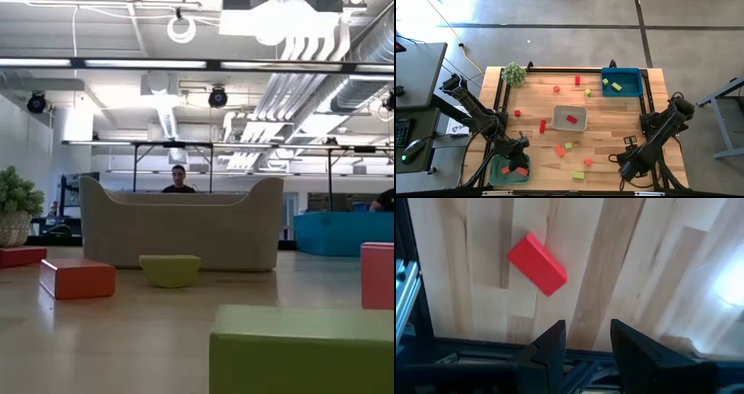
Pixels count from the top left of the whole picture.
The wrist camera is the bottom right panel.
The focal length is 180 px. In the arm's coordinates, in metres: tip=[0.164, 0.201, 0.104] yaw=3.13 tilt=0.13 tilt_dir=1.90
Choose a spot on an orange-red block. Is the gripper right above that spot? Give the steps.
Orange-red block: at (538, 265)
Going straight down, the gripper lands at: (578, 267)
Gap right in the image: about -0.043 m
Gap up in the image: about 0.014 m
Image right, in the arm's axes = (cos(yaw), sin(yaw)) = (cos(3.13), sin(3.13)) = (-1.000, 0.012)
Image up, in the arm's axes = (-sin(yaw), cos(yaw)) = (-0.012, -1.000)
Move = gap right * image right + gap up * image up = -0.043 * (-1.000, 0.012) + 0.014 * (-0.012, -1.000) = (0.043, -0.015) m
New position = tip + move = (0.164, 0.201) + (0.043, -0.015) = (0.207, 0.186) m
Length of the move = sqrt(0.043^2 + (-0.015)^2) = 0.046 m
Lined up (within 0.02 m)? 0.046 >= 0.02, so no
